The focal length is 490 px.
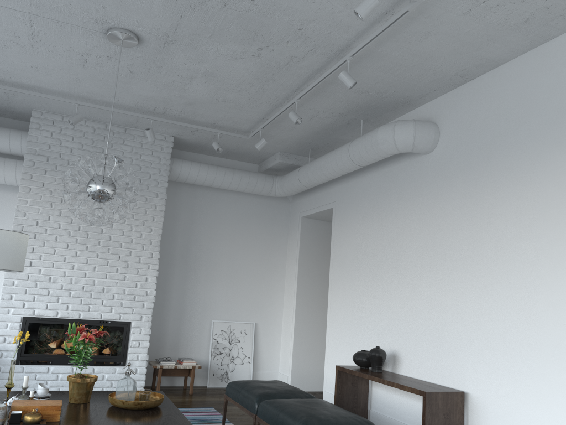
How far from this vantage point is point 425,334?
173 inches

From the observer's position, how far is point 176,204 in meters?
6.87

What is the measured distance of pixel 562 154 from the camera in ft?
11.1

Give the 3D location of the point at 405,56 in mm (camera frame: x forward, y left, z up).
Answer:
(3964, -990, 1263)

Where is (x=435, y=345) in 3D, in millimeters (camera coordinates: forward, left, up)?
(4262, -1324, -1151)

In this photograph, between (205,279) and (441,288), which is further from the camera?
(205,279)

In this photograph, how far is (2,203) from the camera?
601 centimetres

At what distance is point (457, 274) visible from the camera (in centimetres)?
413

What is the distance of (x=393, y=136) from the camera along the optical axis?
15.1ft

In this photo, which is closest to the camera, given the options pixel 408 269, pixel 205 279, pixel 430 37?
pixel 430 37

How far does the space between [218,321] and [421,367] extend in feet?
10.7

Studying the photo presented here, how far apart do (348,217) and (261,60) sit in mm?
2398

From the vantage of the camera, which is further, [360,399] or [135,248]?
[135,248]

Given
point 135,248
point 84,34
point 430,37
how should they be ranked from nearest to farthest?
point 430,37 → point 84,34 → point 135,248

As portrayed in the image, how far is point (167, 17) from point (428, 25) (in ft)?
6.29

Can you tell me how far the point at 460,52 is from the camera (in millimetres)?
3845

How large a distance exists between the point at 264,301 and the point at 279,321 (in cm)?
39

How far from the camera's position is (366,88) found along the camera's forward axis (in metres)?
4.61

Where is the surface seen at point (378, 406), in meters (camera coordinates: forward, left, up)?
(4.88, -0.95, -1.93)

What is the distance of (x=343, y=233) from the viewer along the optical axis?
5980 mm

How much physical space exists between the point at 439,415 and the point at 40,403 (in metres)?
2.78

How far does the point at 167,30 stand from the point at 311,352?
4804 mm

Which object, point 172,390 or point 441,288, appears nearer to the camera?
point 441,288
